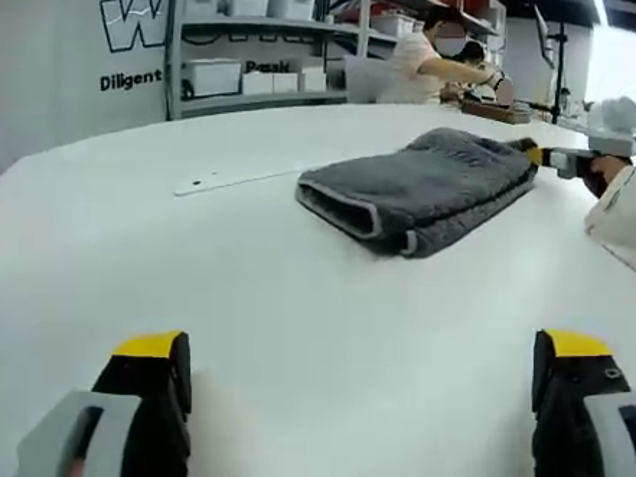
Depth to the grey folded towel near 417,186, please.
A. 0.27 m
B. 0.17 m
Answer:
A
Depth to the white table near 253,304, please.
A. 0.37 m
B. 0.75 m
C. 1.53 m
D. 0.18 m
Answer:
D
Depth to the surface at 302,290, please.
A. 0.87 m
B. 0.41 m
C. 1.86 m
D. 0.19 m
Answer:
D
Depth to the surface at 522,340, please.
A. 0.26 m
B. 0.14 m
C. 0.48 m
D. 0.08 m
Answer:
B
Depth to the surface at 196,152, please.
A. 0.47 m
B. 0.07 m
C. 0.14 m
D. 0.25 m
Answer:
A
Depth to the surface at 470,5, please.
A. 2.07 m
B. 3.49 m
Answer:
B
